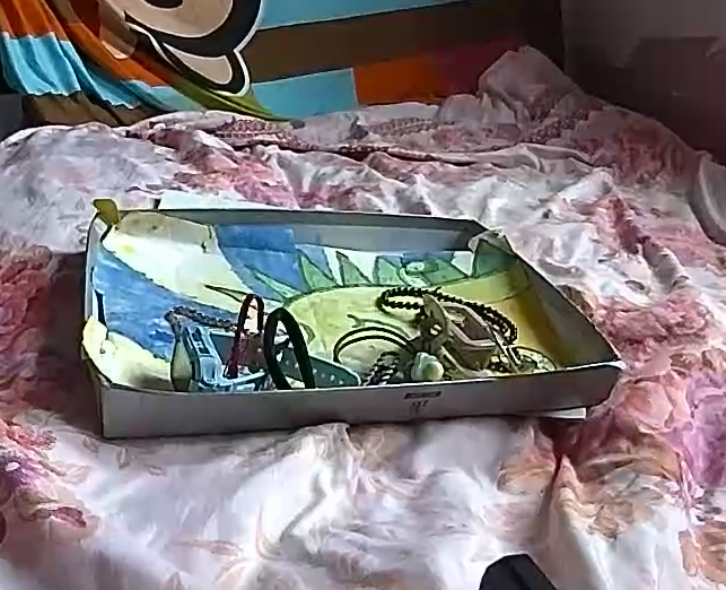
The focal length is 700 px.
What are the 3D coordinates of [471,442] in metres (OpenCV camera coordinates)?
(0.068, 0.087, 0.416)

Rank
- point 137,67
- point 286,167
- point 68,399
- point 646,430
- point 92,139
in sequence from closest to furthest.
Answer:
point 68,399 < point 646,430 < point 92,139 < point 286,167 < point 137,67

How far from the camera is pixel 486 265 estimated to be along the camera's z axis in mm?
604

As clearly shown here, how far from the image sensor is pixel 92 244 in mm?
487

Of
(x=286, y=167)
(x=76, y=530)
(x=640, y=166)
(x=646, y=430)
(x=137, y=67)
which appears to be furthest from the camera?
(x=137, y=67)

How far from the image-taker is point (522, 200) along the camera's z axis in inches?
41.95

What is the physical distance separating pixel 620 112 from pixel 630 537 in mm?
1485

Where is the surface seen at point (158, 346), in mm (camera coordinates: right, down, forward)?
(-130, 32, 428)

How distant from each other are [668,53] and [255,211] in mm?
1491

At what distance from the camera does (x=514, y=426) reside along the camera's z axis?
17.32 inches

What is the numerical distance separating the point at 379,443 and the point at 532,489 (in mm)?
95

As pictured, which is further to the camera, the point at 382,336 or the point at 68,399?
the point at 382,336

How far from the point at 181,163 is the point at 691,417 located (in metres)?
0.601

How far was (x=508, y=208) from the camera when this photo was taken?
3.327ft

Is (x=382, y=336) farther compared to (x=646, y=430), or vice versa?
(x=382, y=336)

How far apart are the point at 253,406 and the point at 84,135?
71.6cm

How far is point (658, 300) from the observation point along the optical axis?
2.060 feet

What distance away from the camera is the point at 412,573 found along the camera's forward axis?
25.1cm

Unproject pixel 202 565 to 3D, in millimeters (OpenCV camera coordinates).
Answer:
(-65, 115, 273)

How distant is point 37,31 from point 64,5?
0.593 feet

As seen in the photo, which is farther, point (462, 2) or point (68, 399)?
point (462, 2)

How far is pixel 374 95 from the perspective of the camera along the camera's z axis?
1.847m

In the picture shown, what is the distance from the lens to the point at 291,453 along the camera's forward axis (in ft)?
1.150
